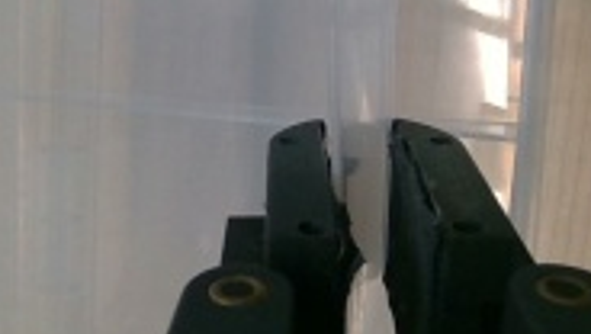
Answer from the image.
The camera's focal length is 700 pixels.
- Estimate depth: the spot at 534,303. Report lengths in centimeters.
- 7.0 cm
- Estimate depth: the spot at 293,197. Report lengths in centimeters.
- 9.1 cm
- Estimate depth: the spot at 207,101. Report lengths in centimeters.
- 19.0 cm
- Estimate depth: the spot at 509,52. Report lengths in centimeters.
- 27.0 cm
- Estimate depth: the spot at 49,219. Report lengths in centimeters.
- 22.5 cm
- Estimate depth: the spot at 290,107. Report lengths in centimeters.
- 17.6 cm
